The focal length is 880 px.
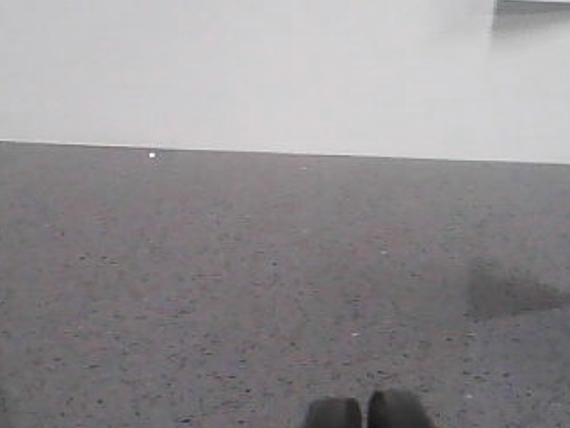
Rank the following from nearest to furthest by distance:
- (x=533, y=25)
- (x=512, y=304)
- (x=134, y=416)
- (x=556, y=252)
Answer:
(x=134, y=416)
(x=512, y=304)
(x=556, y=252)
(x=533, y=25)

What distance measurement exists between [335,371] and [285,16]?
34.1 cm

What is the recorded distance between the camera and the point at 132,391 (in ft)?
1.093

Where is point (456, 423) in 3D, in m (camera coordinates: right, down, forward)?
(0.062, 0.076, 0.312)

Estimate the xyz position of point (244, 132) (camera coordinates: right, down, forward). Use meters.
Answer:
(-0.029, -0.059, 0.651)

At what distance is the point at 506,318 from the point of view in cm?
39.2

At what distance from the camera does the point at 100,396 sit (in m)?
0.330

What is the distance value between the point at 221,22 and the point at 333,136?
113 mm

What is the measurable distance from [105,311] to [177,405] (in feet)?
0.285

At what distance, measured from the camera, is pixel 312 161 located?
63.0cm

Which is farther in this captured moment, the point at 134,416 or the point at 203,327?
the point at 203,327

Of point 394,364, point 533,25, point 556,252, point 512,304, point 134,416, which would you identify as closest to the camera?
point 134,416

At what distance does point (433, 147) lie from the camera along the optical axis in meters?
0.647

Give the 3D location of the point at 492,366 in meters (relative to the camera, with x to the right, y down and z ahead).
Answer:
(0.084, 0.062, 0.350)

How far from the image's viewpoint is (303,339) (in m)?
0.368

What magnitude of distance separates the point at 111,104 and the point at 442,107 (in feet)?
0.783

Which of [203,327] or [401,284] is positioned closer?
[203,327]

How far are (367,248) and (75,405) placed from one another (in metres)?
0.193

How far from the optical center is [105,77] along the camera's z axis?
640 mm

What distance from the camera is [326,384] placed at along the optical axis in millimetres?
335

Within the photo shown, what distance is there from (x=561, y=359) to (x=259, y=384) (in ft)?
0.414

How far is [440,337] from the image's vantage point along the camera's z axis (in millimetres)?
374
